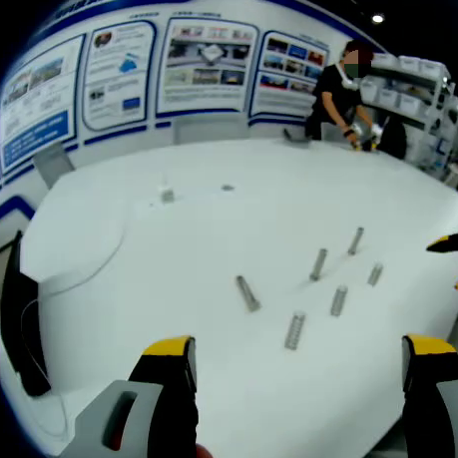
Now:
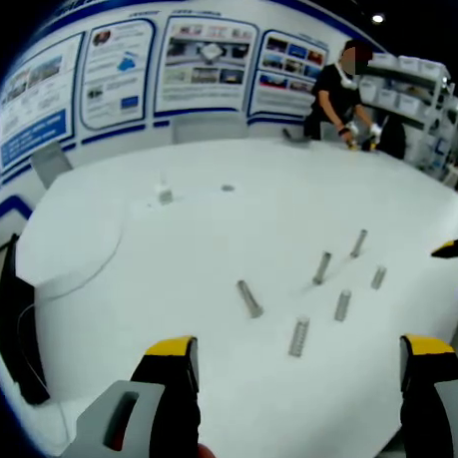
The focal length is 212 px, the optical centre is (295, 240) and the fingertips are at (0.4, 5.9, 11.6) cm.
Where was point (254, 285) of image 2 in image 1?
[252, 281]
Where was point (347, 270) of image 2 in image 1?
[344, 267]
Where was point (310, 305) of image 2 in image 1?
[307, 300]
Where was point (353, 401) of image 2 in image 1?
[349, 396]
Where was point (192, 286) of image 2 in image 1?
[191, 283]
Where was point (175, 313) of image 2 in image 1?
[174, 309]
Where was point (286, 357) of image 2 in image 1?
[283, 350]
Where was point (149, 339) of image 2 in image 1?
[148, 337]
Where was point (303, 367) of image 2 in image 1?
[300, 362]
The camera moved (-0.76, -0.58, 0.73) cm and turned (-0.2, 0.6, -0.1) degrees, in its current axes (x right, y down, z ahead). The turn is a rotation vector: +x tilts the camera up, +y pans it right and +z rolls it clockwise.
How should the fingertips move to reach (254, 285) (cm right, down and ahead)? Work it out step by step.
Same point in image 1: (252, 281)
Lens distortion: small
Corrected for the turn = (252, 281) rotated by (0.2, -0.6, 0.1) degrees = (250, 280)
Shift in y = 280 - 285 = -5 px, too small to triangulate
Estimated depth ≈ 30.4 cm
Right of the camera ≈ -6.1 cm
Down from the camera ≈ 6.7 cm
Offset = (right, down, depth) - fingertips = (-6.1, 6.7, 30.4) - (0.4, 5.9, 11.6) = (-6.5, 0.8, 18.8) cm
Between the fingers? no
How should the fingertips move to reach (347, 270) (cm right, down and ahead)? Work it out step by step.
Same point in image 1: (344, 267)
Lens distortion: small
Corrected for the turn = (344, 267) rotated by (0.2, -0.6, 0.1) degrees = (342, 266)
Shift in x = 342 - 347 = -5 px, too small to triangulate
Estimated depth ≈ 36.8 cm
Right of the camera ≈ 9.3 cm
Down from the camera ≈ 5.5 cm
Offset = (right, down, depth) - fingertips = (9.3, 5.5, 36.8) - (0.4, 5.9, 11.6) = (8.9, -0.4, 25.2) cm
Between the fingers? no
